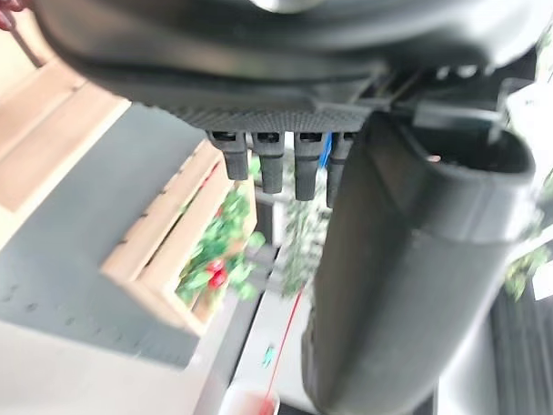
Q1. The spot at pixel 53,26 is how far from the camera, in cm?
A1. Around 4.9 centimetres.

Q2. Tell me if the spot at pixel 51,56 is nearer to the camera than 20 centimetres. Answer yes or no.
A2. no

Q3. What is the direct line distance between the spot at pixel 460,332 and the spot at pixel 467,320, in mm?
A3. About 4 millimetres, straight-line.

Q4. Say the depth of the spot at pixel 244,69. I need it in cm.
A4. Roughly 5.0 centimetres.

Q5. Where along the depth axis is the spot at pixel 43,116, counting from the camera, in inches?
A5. About 12.8 inches.

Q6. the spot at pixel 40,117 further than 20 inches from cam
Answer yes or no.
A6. no

